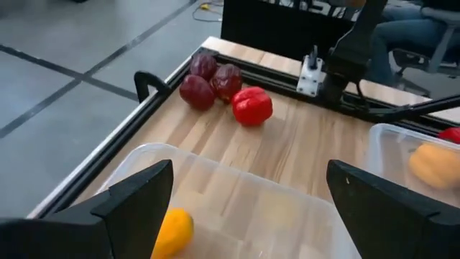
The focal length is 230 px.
Query: Estimate the distance from the camera to the red pepper. Report lengths in millimetres. Reply in plain English.
Result: About 481 mm.
Query: width of the red pepper? Report lengths in millimetres. Reply in plain English.
Result: About 85 mm, judging by the image.
